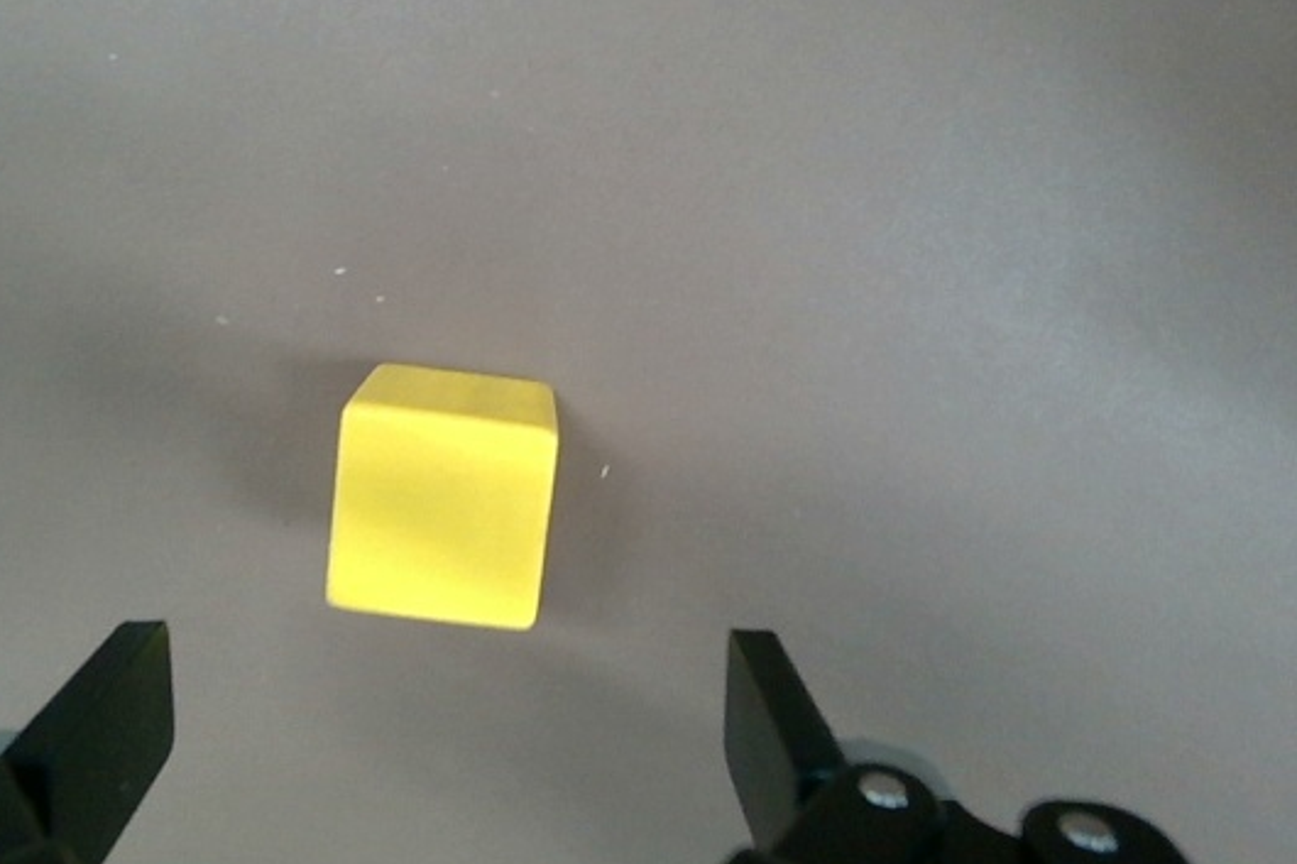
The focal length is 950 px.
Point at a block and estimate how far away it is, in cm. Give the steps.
Position in the image: (441, 493)
Edge pixels: (336, 483), (550, 508)
Apparent size = sqrt((550 - 336)**2 + (508 - 483)**2) = 215 px
Real size ~ 4.8 cm
Depth = focal length * real size / apparent size = 950 * 4.8 / 215 = 21.2 cm
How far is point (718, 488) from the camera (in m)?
0.262
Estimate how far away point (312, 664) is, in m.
0.271
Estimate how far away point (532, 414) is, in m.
0.225
